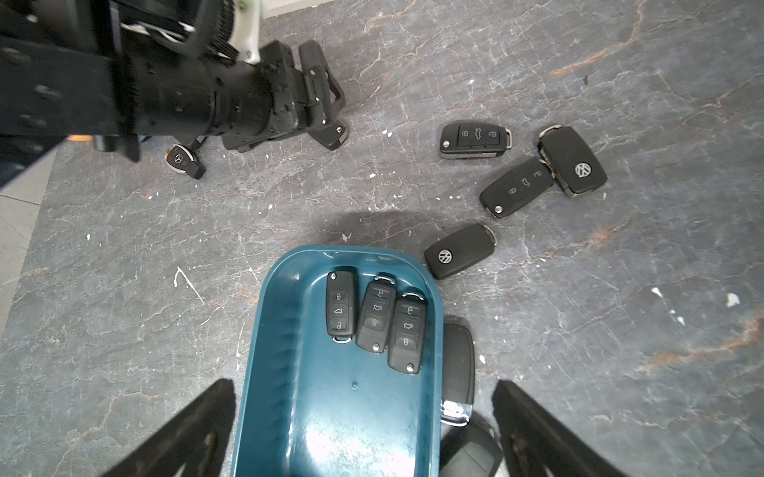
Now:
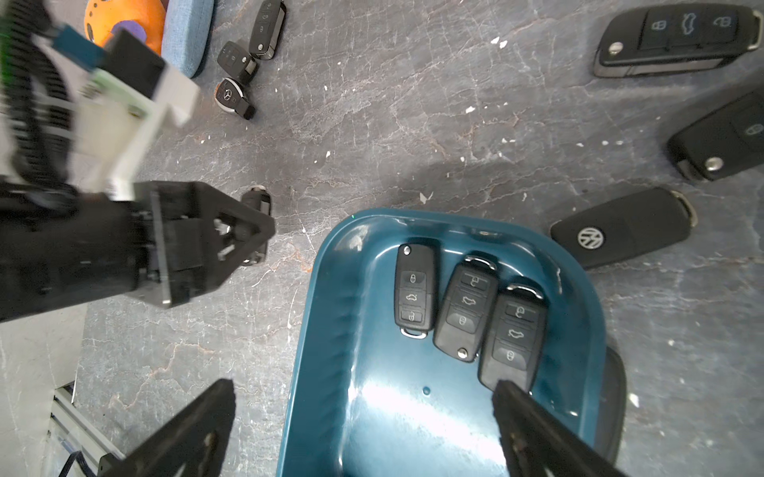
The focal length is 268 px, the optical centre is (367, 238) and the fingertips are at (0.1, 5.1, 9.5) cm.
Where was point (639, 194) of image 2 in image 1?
[467, 228]
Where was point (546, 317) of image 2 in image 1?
[426, 311]
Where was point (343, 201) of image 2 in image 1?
[283, 243]
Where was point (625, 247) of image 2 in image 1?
[463, 261]
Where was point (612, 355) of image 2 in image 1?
[465, 331]
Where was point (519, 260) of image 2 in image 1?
[408, 275]
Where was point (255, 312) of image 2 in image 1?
[204, 348]
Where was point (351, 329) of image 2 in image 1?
[294, 346]
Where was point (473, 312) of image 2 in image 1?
[380, 315]
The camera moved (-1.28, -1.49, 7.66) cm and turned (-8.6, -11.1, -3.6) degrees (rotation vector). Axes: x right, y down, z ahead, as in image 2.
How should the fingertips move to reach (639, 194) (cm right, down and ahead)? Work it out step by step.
Match in image 1: (467, 228)
Lens distortion: small
Corrected for the turn = (467, 228) rotated by (8.6, 11.1, 3.6) degrees = (536, 193)
Parallax in x = 536 - 639 = -103 px
Pixels from centre = 536 - 367 = 169 px
Depth = (focal length * move right - pixels from centre * move ahead) / parallax = (268 * (-1.28) - 169 * 7.66) / (-103) = (-343.04 - 1294.54) / (-103) = -1637.58 / (-103) = 15.9 cm
Right of the camera ≈ 16.2 cm
Down from the camera ≈ -2.4 cm
Offset = (right, down, depth) - fingertips = (16.2, -2.4, 15.9) - (0.1, 5.1, 9.5) = (16.1, -7.5, 6.4) cm
Would the fingertips close on that exact spot? no
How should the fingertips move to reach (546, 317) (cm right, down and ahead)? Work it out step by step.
Match in image 1: (426, 311)
Lens distortion: small
Corrected for the turn = (426, 311) rotated by (8.6, 11.1, 3.6) degrees = (477, 278)
Parallax in x = 477 - 546 = -69 px
Pixels from centre = 477 - 367 = 110 px
Depth = (focal length * move right - pixels from centre * move ahead) / parallax = (268 * (-1.28) - 110 * 7.66) / (-69) = (-343.04 - 842.6) / (-69) = -1185.64 / (-69) = 17.2 cm
Right of the camera ≈ 11.5 cm
Down from the camera ≈ 4.7 cm
Offset = (right, down, depth) - fingertips = (11.5, 4.7, 17.2) - (0.1, 5.1, 9.5) = (11.4, -0.4, 7.7) cm
Would the fingertips close on that exact spot? no
